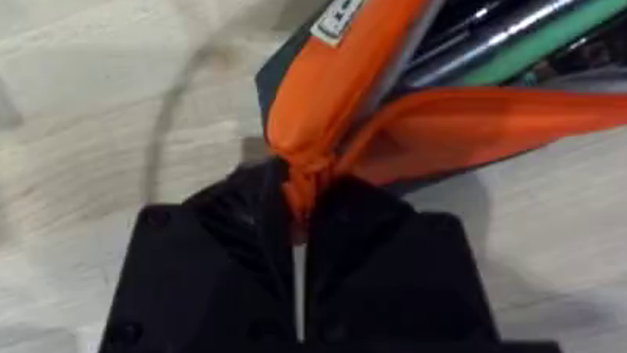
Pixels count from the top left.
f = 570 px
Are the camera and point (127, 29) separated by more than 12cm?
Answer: yes
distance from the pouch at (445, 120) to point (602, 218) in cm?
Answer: 10cm
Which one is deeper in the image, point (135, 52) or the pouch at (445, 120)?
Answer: point (135, 52)
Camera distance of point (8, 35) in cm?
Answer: 25cm
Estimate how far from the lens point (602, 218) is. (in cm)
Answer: 25cm
